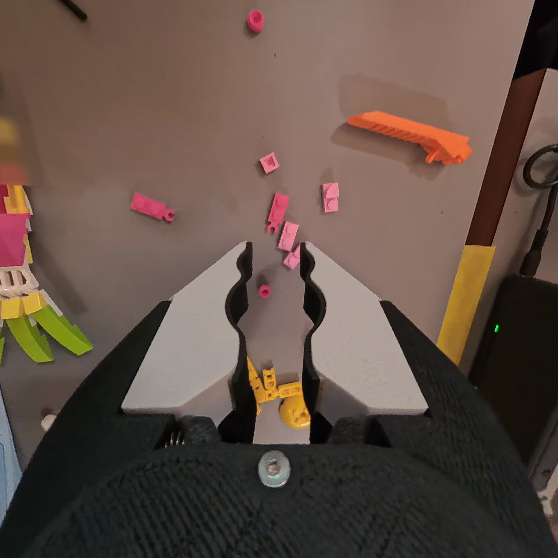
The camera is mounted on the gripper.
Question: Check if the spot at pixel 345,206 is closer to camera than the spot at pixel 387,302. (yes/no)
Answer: no

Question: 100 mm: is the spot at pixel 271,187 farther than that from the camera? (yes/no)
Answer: yes

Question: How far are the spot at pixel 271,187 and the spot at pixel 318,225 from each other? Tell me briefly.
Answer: About 36 mm apart.

